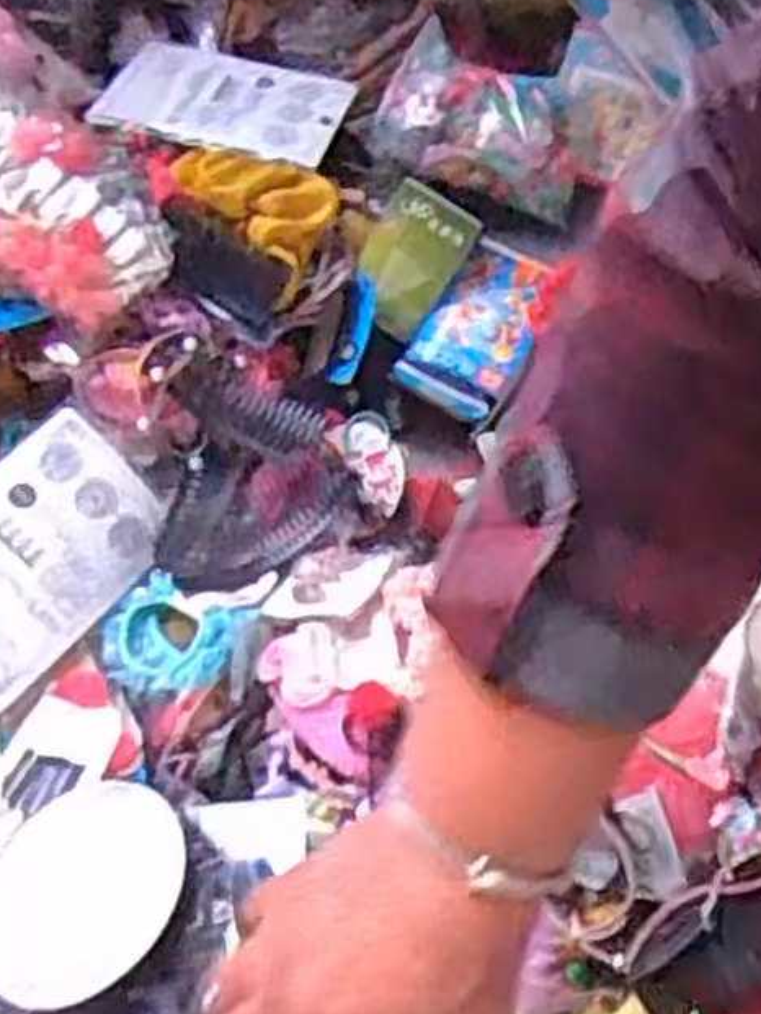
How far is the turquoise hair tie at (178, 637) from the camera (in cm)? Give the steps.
Opposite edges: (99, 637), (250, 637)
Actual size ≈ 7.7 cm
Size in pixels = 250 − 99 = 151 px
Focal length ≈ 1270 px
Distance from the camera = focal length × actual size ÷ size in pixels = 1270 × 7.7 ÷ 151 = 64.8 cm
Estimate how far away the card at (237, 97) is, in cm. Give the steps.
Opposite edges: (112, 79), (339, 130)
Actual size ≈ 14.1 cm
Size in pixels = √((339 − 112)² + (130 − 79)²) = 233 px
Distance from the camera = focal length × actual size ÷ size in pixels = 1270 × 14.1 ÷ 233 = 76.9 cm
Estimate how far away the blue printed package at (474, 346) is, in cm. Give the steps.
Opposite edges: (530, 254), (428, 405)
Actual size ≈ 10.4 cm
Size in pixels = √((530 − 428)² + (405 − 254)²) = 182 px
Distance from the camera = focal length × actual size ÷ size in pixels = 1270 × 10.4 ÷ 182 = 72.6 cm
